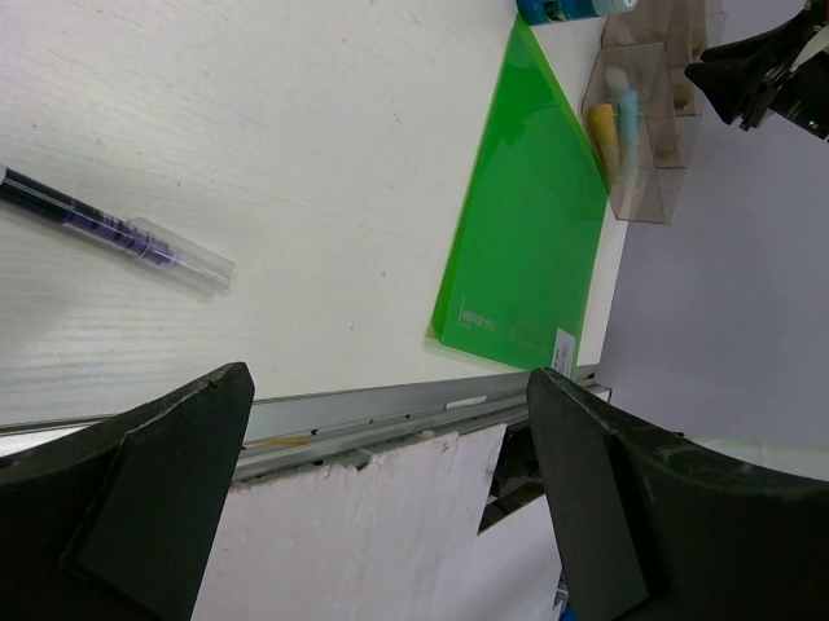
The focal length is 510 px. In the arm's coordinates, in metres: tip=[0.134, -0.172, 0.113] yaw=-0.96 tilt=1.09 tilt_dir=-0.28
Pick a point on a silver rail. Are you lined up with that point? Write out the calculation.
Silver rail: pixel (377, 419)
Going straight down, the gripper lands at: (189, 317)
Gap right in the image ≈ 0.126 m
Gap up in the image ≈ -0.104 m
Image right, in the arm's axes = (cos(yaw), sin(yaw)) = (cos(-0.96), sin(-0.96)) = (0.574, -0.819)
Image up, in the arm's axes = (-sin(yaw), cos(yaw)) = (0.819, 0.574)
Move = gap right × image right + gap up × image up = 0.126 × (0.574, -0.819) + (-0.104) × (0.819, 0.574) = (-0.013, -0.163) m
New position = tip + move = (0.134, -0.172) + (-0.013, -0.163) = (0.121, -0.335) m
Length of the move = √((-0.013)² + (-0.163)²) = 0.164 m
Lined up (within 0.02 m)? 0.164 ≥ 0.02, so no
